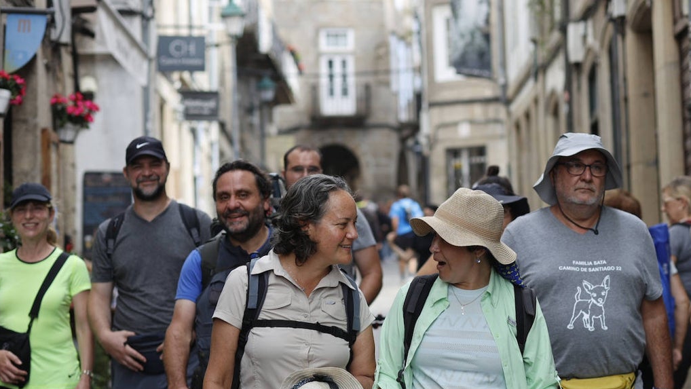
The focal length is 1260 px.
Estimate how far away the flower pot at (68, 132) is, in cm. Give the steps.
Endpoints: (56, 130), (80, 130)
Physical size ~ 26.6 cm
Size in the image = 80 - 56 = 24 px
Depth = focal length * physical size / size in the image = 1260 * 26.6 / 24 = 1396.5 cm
